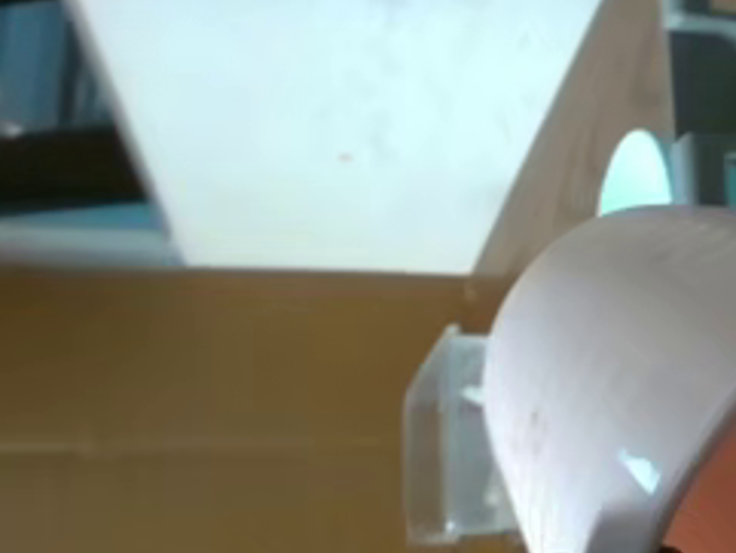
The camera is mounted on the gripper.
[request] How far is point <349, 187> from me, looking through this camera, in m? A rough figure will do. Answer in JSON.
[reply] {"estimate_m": 1.03}
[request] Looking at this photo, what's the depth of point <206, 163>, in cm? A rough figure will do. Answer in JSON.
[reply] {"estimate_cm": 99}
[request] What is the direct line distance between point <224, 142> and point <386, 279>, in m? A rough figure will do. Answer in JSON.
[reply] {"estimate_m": 0.41}
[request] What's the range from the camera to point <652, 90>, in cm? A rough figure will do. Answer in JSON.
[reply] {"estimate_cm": 55}
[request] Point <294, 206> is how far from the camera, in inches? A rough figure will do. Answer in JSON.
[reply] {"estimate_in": 43}
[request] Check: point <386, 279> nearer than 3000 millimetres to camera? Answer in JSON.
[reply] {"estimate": true}
